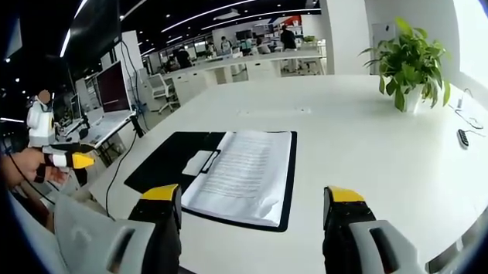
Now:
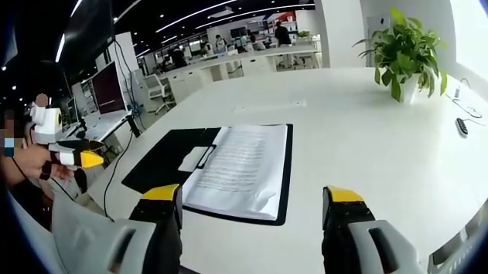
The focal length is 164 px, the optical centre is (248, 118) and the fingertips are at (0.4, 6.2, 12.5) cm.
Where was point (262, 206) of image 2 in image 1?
[266, 213]
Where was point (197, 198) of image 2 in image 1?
[201, 203]
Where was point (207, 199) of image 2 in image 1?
[211, 204]
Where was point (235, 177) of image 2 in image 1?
[239, 183]
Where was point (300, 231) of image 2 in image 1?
[302, 237]
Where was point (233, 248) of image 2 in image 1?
[236, 252]
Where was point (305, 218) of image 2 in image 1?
[307, 225]
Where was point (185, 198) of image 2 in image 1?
[189, 202]
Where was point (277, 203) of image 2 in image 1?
[280, 210]
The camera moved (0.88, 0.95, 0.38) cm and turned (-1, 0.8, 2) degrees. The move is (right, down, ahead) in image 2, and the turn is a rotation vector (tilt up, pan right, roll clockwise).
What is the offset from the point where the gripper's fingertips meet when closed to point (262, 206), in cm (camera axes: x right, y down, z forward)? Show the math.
In image 1: (266, 213)
Lens distortion: too large to triangulate
Depth ≈ 24.7 cm
Right of the camera ≈ 2.3 cm
Down from the camera ≈ 14.9 cm
Offset = (right, down, depth) - fingertips = (2.3, 14.9, 24.7) - (0.4, 6.2, 12.5) = (1.9, 8.7, 12.2) cm
Would closing now pinch that exact spot? no
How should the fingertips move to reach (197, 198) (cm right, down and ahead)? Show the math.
In image 1: (201, 203)
Lens distortion: too large to triangulate
Depth ≈ 29.1 cm
Right of the camera ≈ -10.3 cm
Down from the camera ≈ 16.3 cm
Offset = (right, down, depth) - fingertips = (-10.3, 16.3, 29.1) - (0.4, 6.2, 12.5) = (-10.7, 10.1, 16.6) cm
Would closing now pinch that exact spot? no
